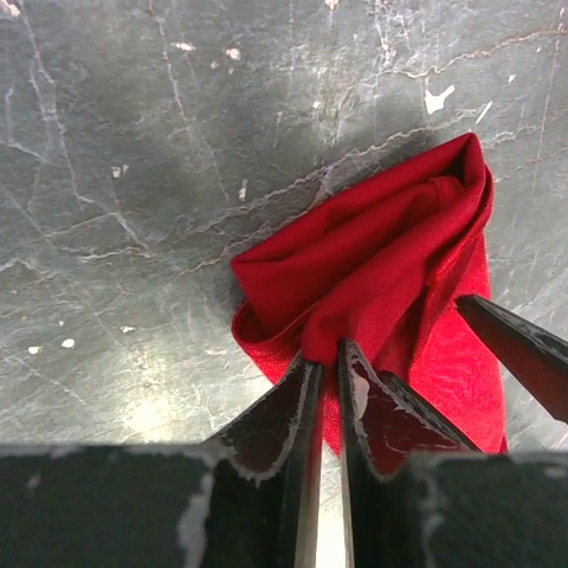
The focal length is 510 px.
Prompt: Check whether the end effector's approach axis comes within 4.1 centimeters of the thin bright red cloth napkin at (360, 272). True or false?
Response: True.

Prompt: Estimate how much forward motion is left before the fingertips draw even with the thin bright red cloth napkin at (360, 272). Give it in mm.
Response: 10 millimeters.

